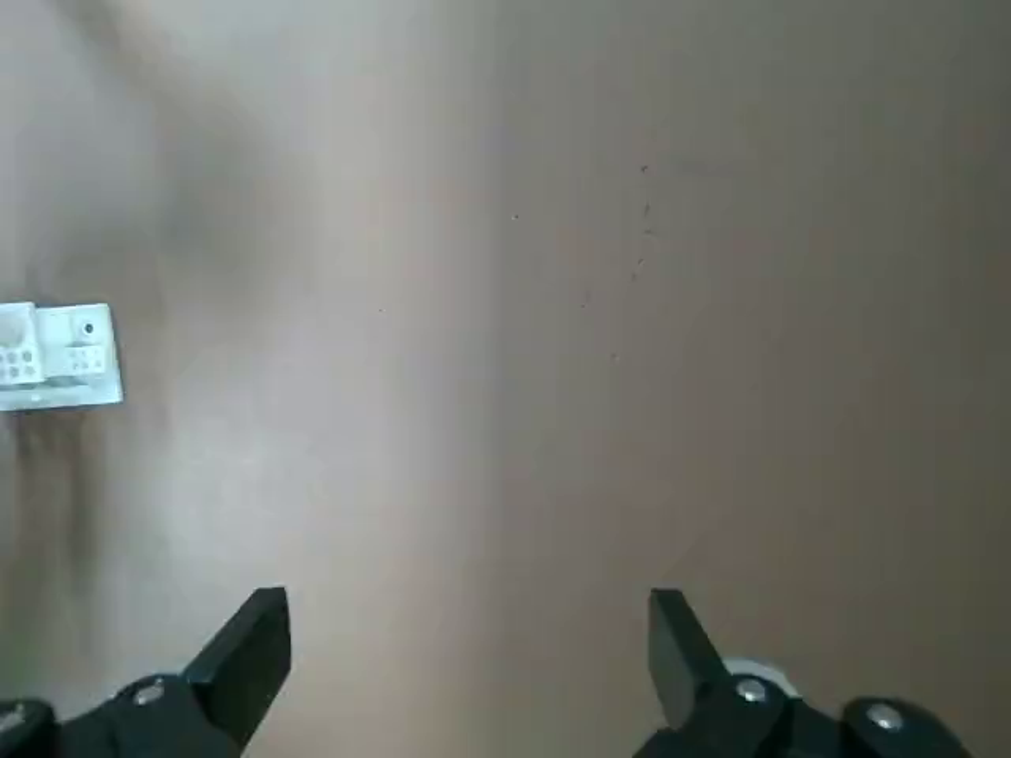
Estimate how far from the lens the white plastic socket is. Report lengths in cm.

61.0 cm

